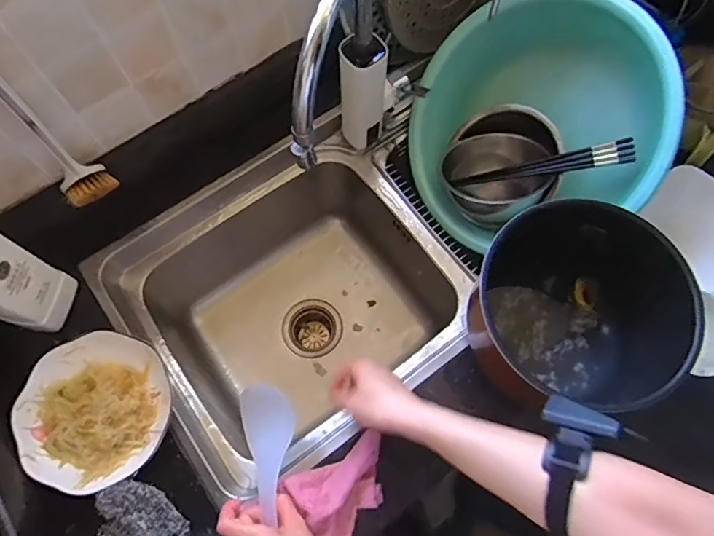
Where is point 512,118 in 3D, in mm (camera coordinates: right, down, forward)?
(240, -231, 797)

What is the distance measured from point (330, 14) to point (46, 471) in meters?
0.614

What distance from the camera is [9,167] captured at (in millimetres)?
625

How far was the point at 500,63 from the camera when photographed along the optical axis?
0.811 m

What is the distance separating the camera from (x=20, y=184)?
645 millimetres

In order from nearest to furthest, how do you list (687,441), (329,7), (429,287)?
(329,7)
(687,441)
(429,287)

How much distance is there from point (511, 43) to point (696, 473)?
63.6 centimetres

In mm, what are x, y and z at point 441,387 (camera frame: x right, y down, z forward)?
(113, 160, 692)

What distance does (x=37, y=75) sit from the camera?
0.553m

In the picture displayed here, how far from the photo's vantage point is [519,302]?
0.703 meters

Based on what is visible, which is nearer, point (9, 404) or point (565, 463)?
point (565, 463)

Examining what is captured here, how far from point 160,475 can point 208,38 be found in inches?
21.69

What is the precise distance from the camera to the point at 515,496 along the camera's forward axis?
0.460m

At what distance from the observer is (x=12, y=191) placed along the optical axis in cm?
64.5

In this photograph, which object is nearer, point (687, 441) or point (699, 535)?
point (699, 535)

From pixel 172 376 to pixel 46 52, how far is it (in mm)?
422

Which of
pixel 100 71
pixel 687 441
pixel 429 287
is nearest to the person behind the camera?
pixel 100 71

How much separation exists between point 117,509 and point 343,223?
60.5 centimetres

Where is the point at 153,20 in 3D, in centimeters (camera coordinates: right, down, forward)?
(-23.2, -28.2, 58.9)

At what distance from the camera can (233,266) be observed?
100.1cm

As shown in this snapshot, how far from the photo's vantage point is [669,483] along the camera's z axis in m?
0.397

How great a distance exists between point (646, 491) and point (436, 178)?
0.557 meters
